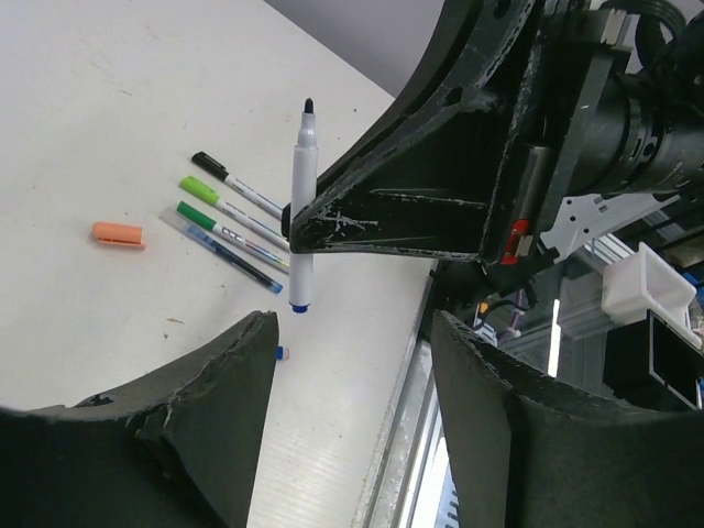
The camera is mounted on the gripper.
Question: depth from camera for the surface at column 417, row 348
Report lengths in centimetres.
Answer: Close to 51.2 centimetres.

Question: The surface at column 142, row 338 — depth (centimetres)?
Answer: That's 37.6 centimetres.

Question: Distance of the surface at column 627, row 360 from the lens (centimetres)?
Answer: About 62.7 centimetres from the camera.

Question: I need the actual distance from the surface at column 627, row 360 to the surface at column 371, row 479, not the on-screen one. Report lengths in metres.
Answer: I'd say 0.444 metres.

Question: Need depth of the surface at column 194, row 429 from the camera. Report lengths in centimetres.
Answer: The surface at column 194, row 429 sits about 7.6 centimetres away.

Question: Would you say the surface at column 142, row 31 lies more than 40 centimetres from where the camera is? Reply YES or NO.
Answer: YES

